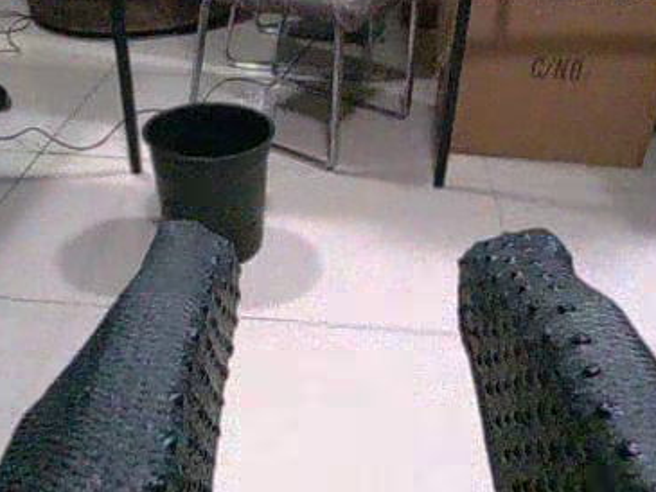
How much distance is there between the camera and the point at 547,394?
0.237ft

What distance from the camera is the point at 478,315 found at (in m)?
0.10

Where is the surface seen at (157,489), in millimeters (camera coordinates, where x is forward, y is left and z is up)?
(61, 14, -20)

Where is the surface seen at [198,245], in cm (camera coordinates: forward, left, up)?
(9.0, 1.6, 0.0)

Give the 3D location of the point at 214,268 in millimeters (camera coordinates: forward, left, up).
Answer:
(83, 13, -2)

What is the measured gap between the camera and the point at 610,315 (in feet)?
0.25

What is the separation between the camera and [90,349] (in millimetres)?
67

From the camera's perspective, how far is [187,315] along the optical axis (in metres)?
0.07

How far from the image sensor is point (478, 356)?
95mm

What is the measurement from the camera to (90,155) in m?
1.74

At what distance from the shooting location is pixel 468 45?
1.65 metres

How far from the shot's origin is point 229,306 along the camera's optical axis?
9.0 centimetres

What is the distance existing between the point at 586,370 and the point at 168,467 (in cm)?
3.8

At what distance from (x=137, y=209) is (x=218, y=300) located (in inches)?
60.20
